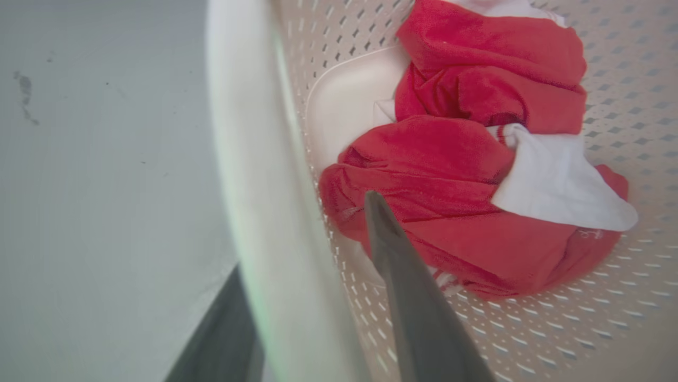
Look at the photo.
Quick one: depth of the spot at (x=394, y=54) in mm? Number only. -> 261
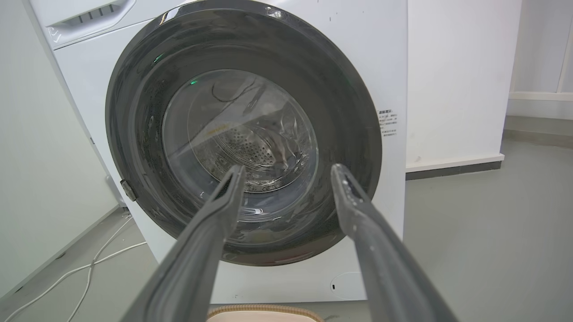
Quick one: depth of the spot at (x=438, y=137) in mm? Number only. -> 927
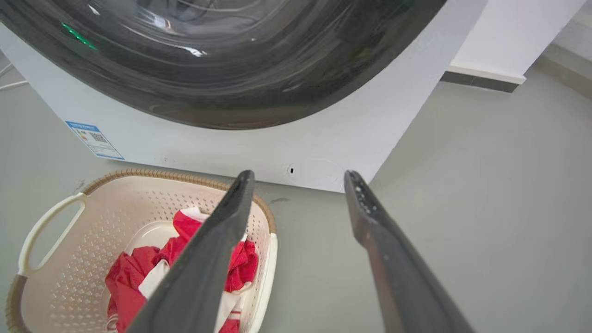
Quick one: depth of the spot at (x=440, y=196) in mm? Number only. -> 560
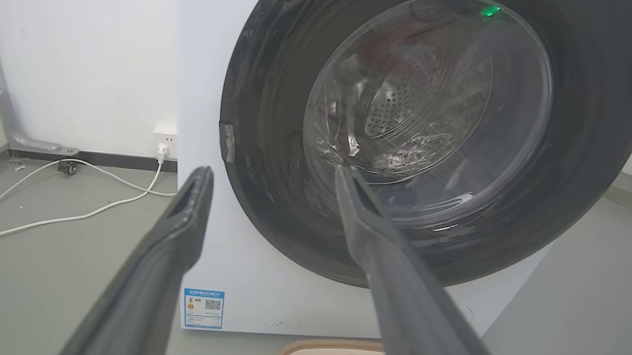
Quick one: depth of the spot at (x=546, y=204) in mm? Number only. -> 447
